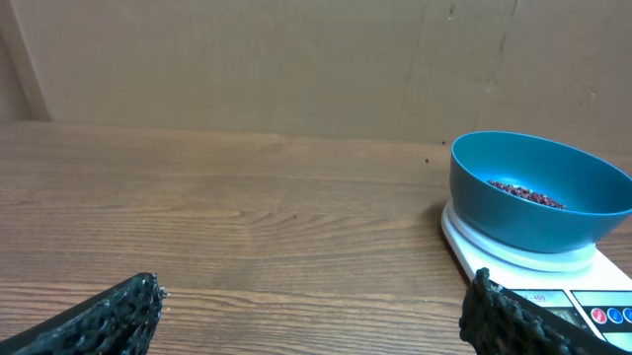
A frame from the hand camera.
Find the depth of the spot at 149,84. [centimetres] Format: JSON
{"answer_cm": 56.6}
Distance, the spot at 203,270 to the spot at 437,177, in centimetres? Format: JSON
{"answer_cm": 36.6}
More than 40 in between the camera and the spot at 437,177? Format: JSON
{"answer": false}
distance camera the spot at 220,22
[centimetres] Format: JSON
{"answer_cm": 51.6}
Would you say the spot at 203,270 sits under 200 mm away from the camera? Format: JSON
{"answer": false}
